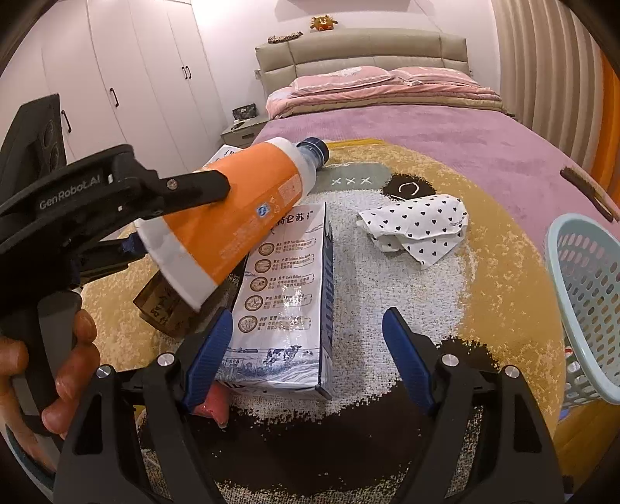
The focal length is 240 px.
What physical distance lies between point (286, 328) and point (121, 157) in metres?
0.106

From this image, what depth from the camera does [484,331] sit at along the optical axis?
0.114 m

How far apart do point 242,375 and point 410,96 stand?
1626 millimetres

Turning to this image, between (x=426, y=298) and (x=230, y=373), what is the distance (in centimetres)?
12.6

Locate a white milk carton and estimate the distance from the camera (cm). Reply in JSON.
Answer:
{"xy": [287, 295], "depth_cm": 12.9}

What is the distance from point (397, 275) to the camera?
16.1 cm

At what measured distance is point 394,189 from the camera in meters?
0.227

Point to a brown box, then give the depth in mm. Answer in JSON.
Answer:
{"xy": [163, 306], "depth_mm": 140}

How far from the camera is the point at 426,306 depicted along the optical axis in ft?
0.455

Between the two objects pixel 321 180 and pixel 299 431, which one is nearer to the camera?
pixel 299 431

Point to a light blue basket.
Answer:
(589,295)

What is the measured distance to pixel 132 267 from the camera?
24.6cm

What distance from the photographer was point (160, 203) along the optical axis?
0.089 m

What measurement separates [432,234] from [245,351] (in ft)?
0.487

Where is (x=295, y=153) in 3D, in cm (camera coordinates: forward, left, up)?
(15.6, 1.0, 6.9)

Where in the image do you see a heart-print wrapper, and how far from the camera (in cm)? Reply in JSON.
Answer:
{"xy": [419, 225], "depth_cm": 16.2}

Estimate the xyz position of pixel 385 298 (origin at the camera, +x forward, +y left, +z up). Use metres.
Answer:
(0.151, -0.050, -0.030)

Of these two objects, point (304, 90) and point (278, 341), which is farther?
point (304, 90)

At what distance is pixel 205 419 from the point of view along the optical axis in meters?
0.114

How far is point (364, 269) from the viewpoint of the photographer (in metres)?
0.171

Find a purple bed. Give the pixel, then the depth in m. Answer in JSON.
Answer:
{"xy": [426, 132], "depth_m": 0.818}

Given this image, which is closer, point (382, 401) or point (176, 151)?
point (382, 401)

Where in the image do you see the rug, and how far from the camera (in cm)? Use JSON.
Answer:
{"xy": [504, 271], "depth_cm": 13.5}
